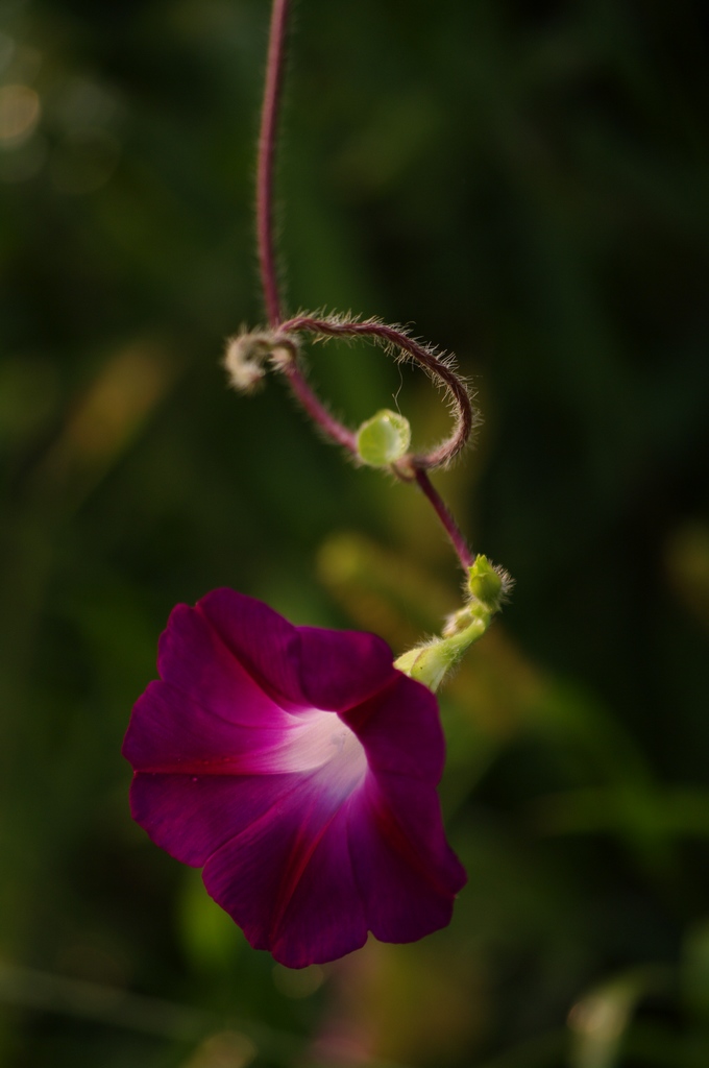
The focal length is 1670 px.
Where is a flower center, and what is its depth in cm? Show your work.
Location: (323, 748)
Edges: (286, 735), (366, 762)
Apparent size = sqrt((366 - 286)^2 + (762 - 735)^2) = 84 px
True size ≈ 1.2 cm
Depth = focal length * true size / apparent size = 1670 * 1.2 / 84 = 23.9 cm
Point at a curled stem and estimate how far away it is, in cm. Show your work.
Location: (418, 358)
Edges: (297, 315), (468, 435)
Apparent size = sqrt((468 - 297)^2 + (435 - 315)^2) = 209 px
True size ≈ 2.7 cm
Depth = focal length * true size / apparent size = 1670 * 2.7 / 209 = 21.6 cm
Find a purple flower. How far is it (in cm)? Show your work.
Location: (296, 779)
Edges: (177, 606), (408, 939)
Apparent size = sqrt((408 - 177)^2 + (939 - 606)^2) = 405 px
True size ≈ 5.3 cm
Depth = focal length * true size / apparent size = 1670 * 5.3 / 405 = 21.9 cm
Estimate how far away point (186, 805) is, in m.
0.23
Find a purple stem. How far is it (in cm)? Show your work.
Location: (445, 519)
Edges: (417, 468), (470, 565)
Apparent size = sqrt((470 - 417)^2 + (565 - 468)^2) = 111 px
True size ≈ 1.5 cm
Depth = focal length * true size / apparent size = 1670 * 1.5 / 111 = 22.6 cm
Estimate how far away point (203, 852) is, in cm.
22.6
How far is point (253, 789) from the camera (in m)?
0.23
